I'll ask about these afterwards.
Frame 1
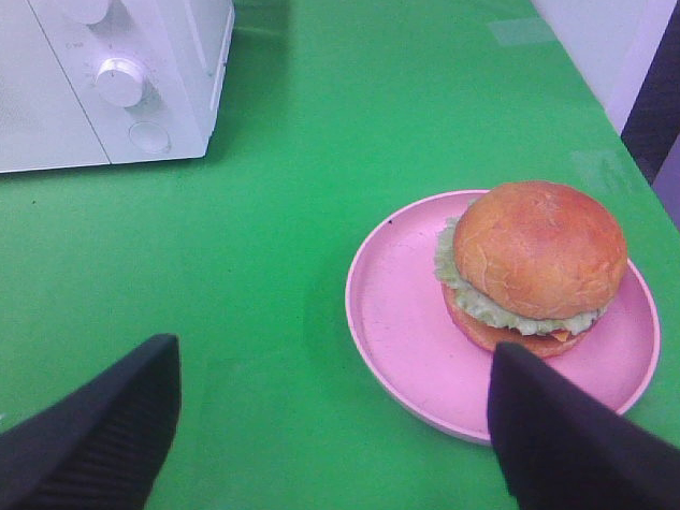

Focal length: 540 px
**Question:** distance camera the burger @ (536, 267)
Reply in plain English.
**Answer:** It's 31.0 centimeters away.

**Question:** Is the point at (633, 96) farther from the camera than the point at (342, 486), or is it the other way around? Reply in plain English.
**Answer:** Farther: the point at (633, 96)

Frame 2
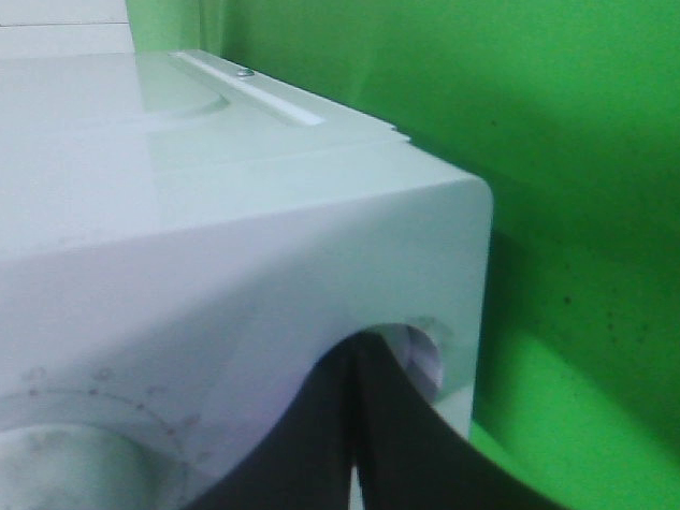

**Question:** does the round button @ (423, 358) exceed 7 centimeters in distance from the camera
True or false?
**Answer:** true

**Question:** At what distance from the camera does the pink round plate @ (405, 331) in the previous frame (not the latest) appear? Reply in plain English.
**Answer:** Looks like 39.0 centimeters.

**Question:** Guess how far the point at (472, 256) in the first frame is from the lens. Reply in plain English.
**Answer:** About 33.1 centimeters from the camera.

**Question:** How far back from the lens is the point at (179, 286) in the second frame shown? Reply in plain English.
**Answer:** I'd say 8.8 centimeters.

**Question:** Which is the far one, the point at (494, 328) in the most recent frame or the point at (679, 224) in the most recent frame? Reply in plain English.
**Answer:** Probably the point at (494, 328) in the most recent frame.

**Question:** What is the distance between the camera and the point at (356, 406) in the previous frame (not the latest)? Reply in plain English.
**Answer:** Around 37.1 centimeters.

